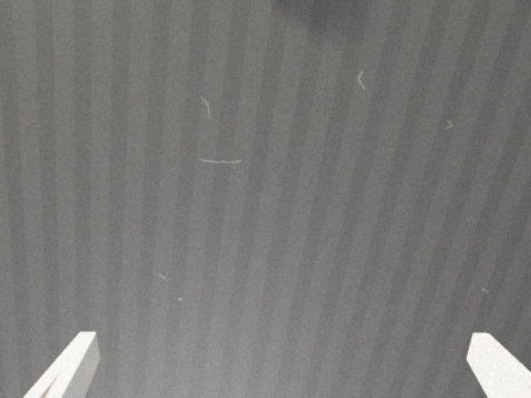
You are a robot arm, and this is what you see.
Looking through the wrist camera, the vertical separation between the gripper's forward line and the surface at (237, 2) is 8.9 cm up.
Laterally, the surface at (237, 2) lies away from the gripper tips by 1.4 cm left.
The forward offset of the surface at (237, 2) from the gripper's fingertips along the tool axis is 7.2 cm.
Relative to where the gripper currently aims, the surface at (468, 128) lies 7.4 cm right and 4.5 cm up.
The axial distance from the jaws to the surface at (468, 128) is 6.7 cm.
